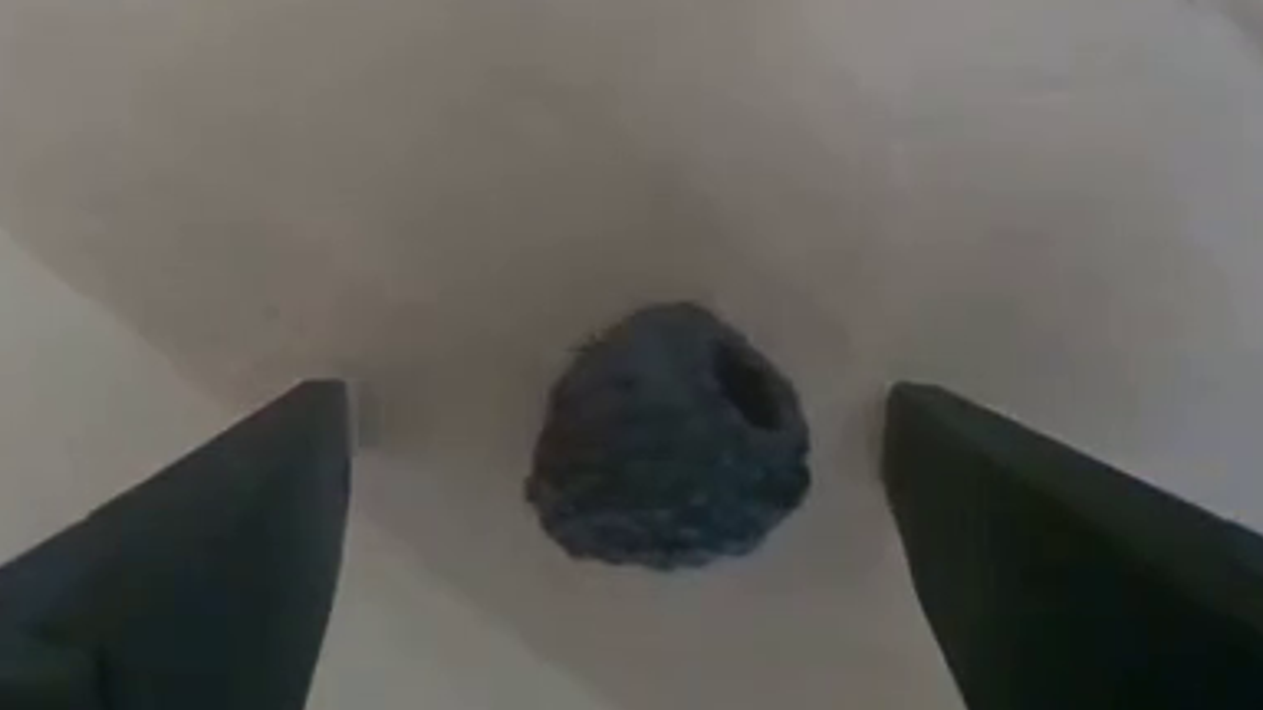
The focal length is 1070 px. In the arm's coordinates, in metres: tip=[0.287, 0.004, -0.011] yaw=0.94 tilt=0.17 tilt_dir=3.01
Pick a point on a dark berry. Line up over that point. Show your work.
Dark berry: at (672, 448)
Where the gripper would land: (641, 433)
Offset right in the picture ≈ 0.003 m
Offset up in the picture ≈ 0.002 m
Picture right, in the arm's axes = (cos(yaw), sin(yaw)) = (cos(0.94), sin(0.94)) = (0.590, 0.808)
Picture up, in the arm's axes = (-sin(yaw), cos(yaw)) = (-0.808, 0.590)
Move = offset right × picture right + offset up × picture up = 0.003 × (0.590, 0.808) + 0.002 × (-0.808, 0.590) = (0.000, 0.004) m
New position = tip + move = (0.287, 0.004) + (0.000, 0.004) = (0.287, 0.008) m
Length of the move = √(0.000² + 0.004²) = 0.004 m
Lined up to begin with (within 0.02 m)? 0.004 < 0.02, so yes
